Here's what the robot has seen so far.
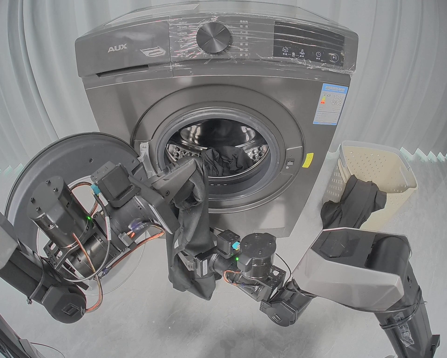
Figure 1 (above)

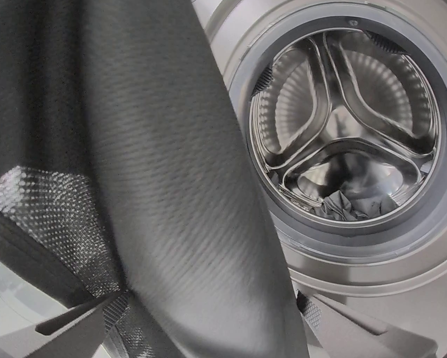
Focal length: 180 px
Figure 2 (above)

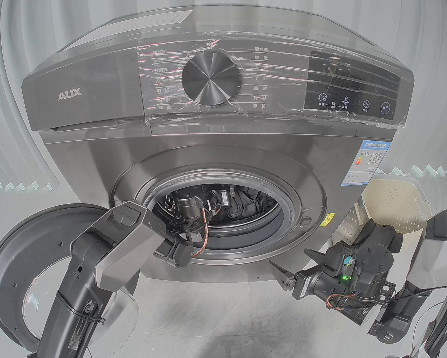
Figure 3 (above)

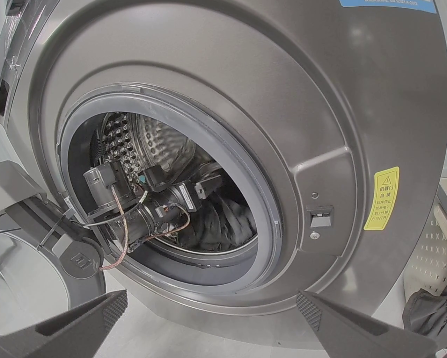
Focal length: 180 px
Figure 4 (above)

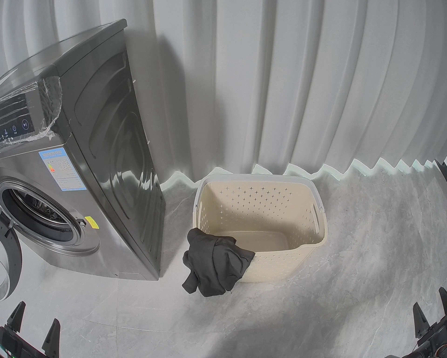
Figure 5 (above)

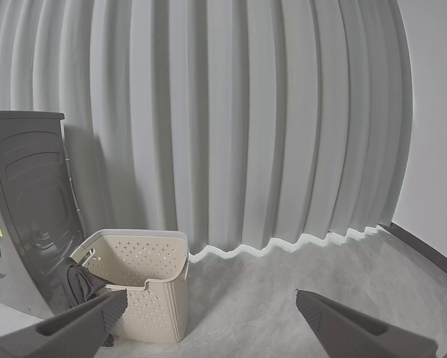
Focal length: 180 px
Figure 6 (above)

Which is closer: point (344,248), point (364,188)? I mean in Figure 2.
point (344,248)
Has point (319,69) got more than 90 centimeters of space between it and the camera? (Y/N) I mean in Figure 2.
N.
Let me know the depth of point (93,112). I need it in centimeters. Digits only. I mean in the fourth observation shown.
14.2
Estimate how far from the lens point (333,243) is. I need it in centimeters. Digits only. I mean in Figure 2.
24.5
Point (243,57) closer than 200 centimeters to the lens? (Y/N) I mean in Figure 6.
Y.
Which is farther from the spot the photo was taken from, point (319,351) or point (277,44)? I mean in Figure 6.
point (277,44)
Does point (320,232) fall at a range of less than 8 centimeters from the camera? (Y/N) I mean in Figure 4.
N.
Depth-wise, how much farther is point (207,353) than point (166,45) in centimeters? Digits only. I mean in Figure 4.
28.0
